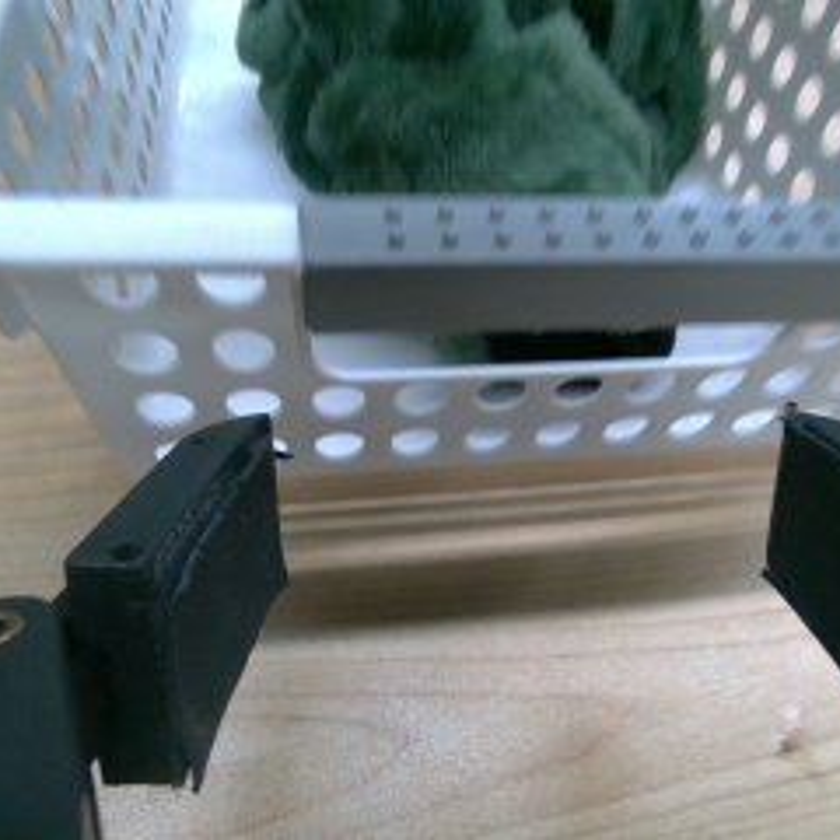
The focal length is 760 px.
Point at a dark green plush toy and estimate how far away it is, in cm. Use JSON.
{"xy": [449, 96], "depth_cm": 14.1}
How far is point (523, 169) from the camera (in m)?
0.141
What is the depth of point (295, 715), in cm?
13.3
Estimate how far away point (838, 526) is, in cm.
8.8
